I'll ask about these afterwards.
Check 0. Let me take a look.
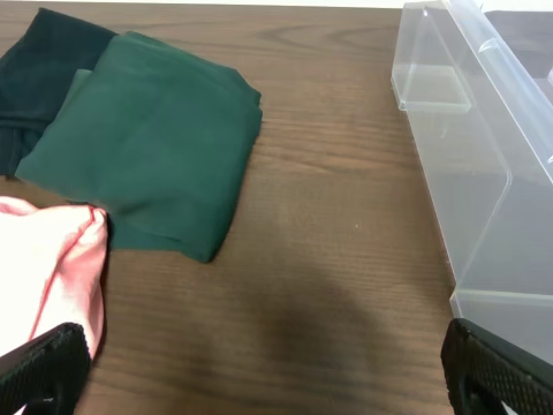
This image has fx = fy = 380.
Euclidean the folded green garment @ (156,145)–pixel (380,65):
301 mm.
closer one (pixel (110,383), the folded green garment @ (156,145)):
Pixel (110,383).
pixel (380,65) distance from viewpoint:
433 mm.
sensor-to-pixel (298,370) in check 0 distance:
209 mm.
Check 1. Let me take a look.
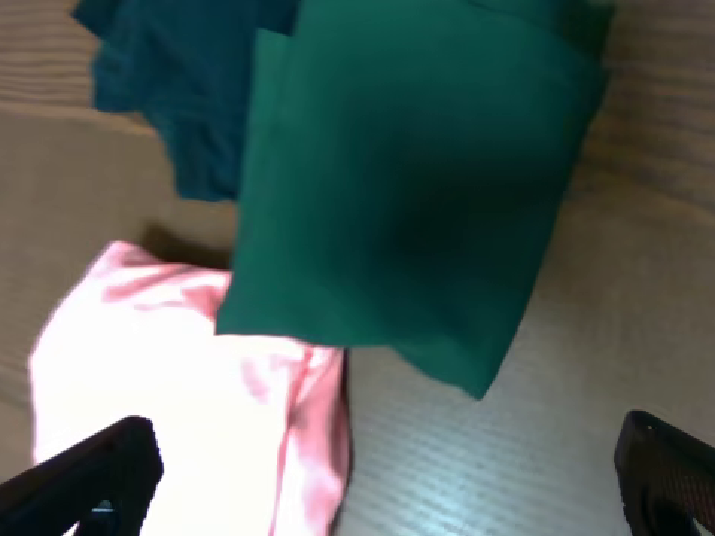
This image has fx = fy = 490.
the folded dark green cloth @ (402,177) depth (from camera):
181 mm.
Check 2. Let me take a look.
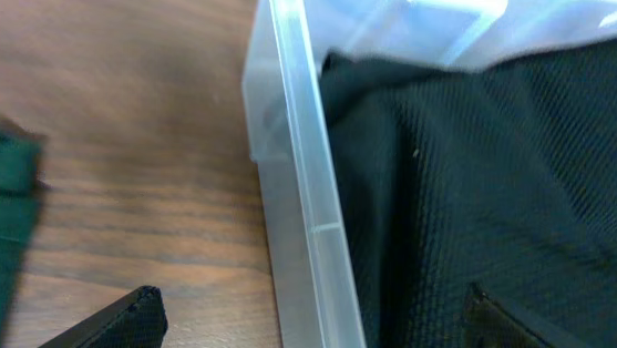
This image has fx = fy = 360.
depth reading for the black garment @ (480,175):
169 mm.
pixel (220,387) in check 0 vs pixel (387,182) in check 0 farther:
Pixel (387,182) in check 0.
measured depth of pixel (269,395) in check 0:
200 mm.
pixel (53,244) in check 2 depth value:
192 mm.
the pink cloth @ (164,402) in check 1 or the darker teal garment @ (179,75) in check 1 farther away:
The darker teal garment.
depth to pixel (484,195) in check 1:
188 mm.
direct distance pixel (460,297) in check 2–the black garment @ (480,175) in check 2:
58 mm.
